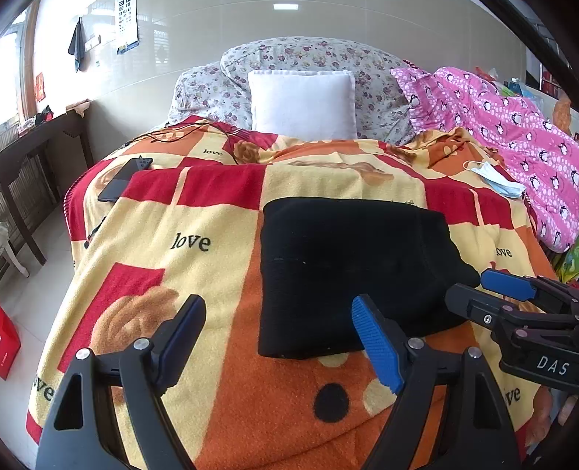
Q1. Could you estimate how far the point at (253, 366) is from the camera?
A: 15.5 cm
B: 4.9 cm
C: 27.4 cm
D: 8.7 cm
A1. A: 15.5 cm

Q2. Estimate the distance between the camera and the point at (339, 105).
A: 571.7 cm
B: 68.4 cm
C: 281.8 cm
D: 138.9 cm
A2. B: 68.4 cm

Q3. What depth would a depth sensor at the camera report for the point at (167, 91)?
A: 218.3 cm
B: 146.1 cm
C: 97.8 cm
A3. C: 97.8 cm

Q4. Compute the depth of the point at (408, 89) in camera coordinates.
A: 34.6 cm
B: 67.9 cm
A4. B: 67.9 cm

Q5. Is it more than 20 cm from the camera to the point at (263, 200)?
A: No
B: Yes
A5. B: Yes

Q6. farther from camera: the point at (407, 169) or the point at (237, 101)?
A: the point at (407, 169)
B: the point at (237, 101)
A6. B: the point at (237, 101)

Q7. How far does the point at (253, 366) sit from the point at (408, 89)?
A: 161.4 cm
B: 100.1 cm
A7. B: 100.1 cm

